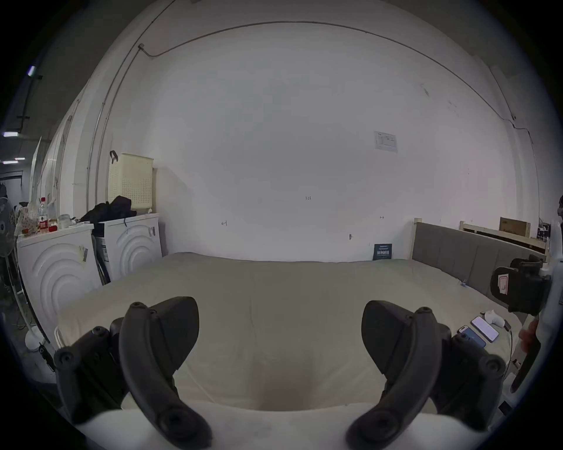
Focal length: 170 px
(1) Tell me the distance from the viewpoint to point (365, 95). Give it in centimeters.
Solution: roughly 104.6 centimeters
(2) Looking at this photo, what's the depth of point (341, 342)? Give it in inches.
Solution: roughly 16.2 inches
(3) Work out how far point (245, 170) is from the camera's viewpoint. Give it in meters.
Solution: roughly 1.186 meters
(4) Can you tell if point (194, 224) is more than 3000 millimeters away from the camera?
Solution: nope
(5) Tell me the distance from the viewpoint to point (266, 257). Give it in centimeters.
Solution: roughly 125.7 centimeters
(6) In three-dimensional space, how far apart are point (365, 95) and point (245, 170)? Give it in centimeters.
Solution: roughly 126.2 centimeters
